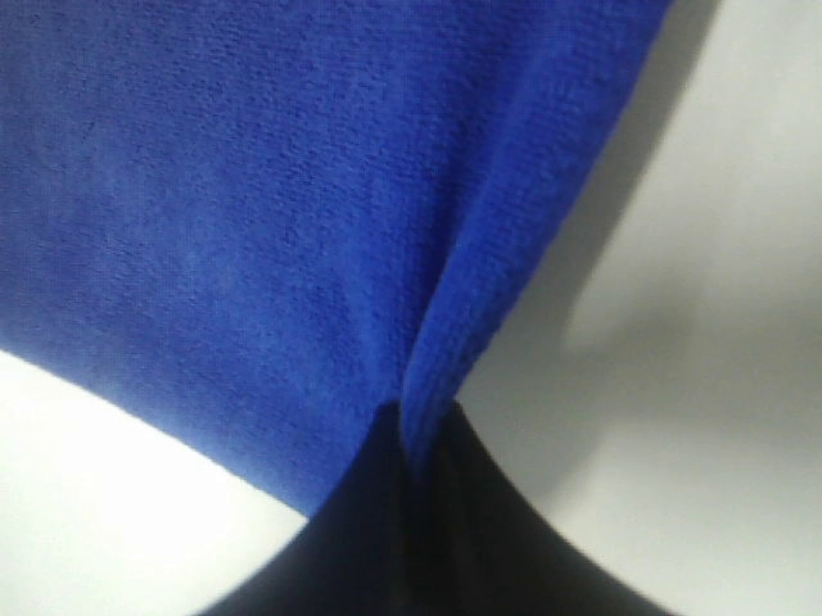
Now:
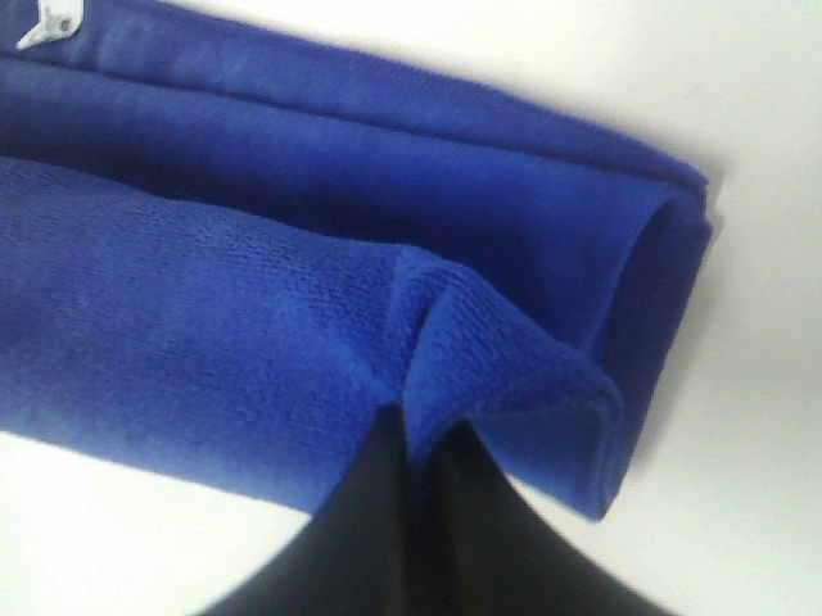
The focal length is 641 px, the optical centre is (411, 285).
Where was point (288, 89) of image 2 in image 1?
out of view
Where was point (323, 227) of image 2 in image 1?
out of view
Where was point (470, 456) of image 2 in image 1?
on the gripper
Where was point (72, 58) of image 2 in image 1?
out of view
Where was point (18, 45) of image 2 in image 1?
out of view
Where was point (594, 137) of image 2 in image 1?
out of view
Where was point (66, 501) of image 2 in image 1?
out of view
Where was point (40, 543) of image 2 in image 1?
out of view
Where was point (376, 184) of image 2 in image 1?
out of view
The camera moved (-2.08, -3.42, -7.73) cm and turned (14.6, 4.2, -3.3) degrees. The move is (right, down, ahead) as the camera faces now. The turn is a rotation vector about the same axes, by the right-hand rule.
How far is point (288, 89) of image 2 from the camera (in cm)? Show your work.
Match in image 1: out of view, so can't triangulate
Depth by eye ≈ 19.8 cm
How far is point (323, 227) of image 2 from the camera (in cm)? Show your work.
Match in image 1: out of view, so can't triangulate
Depth by eye ≈ 19.2 cm
